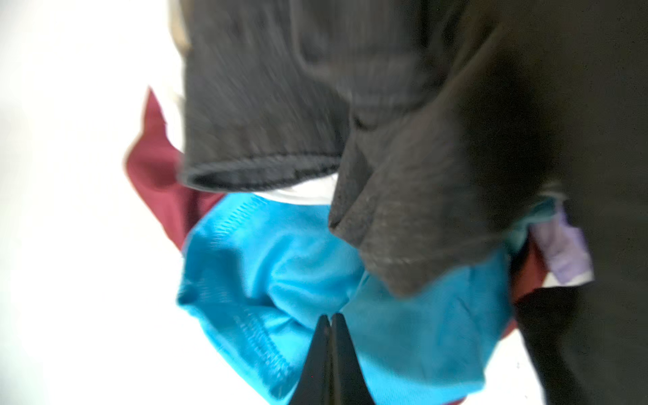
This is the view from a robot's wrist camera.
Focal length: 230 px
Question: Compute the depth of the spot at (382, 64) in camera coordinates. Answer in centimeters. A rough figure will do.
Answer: about 6 centimeters

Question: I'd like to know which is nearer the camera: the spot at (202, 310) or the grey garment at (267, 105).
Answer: the grey garment at (267, 105)

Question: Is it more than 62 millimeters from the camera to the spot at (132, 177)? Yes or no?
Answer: yes

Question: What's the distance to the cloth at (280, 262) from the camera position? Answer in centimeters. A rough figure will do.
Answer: about 13 centimeters

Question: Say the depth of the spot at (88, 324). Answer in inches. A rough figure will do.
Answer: about 7 inches

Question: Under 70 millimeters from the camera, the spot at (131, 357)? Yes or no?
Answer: no

